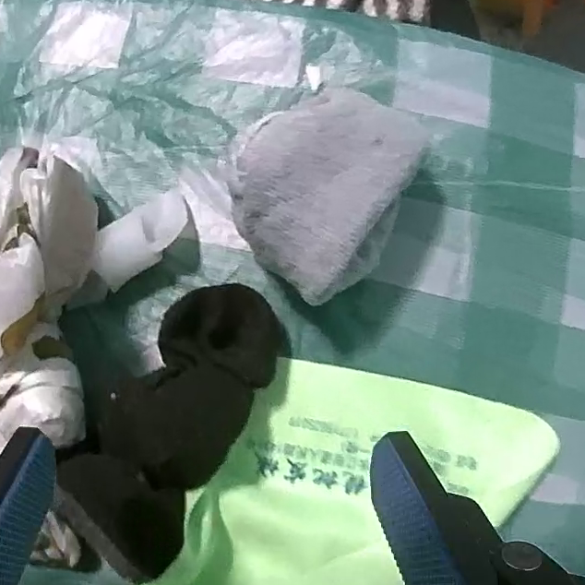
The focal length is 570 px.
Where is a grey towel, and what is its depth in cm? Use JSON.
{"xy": [323, 173], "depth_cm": 14.3}
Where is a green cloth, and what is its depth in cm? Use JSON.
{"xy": [281, 580], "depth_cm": 16.4}
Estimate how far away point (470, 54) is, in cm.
17.8
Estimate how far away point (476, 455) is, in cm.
16.5
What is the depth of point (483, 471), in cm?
16.4
